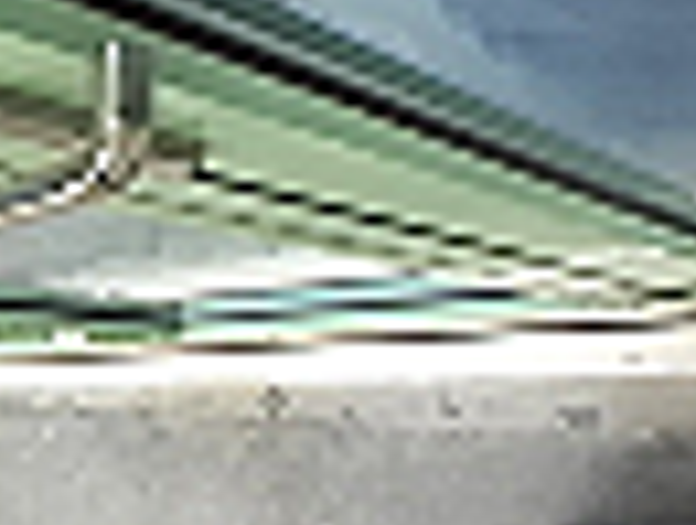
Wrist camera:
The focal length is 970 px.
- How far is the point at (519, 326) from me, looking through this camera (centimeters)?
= 137.8
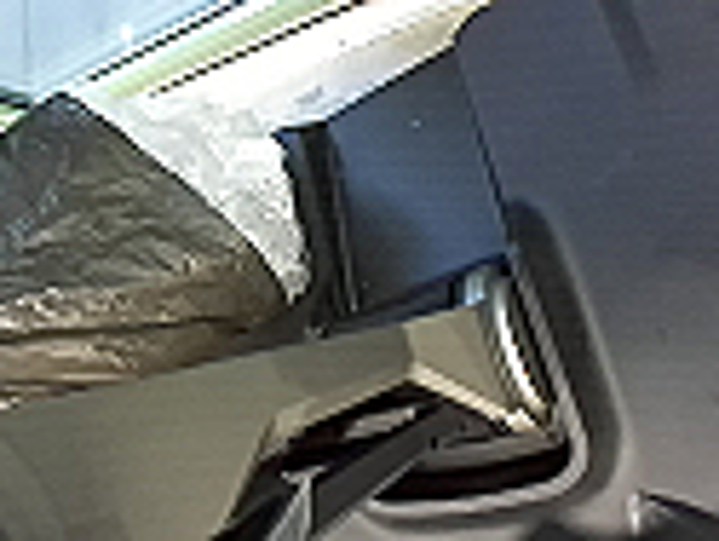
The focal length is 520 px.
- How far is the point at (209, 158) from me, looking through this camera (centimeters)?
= 43.9
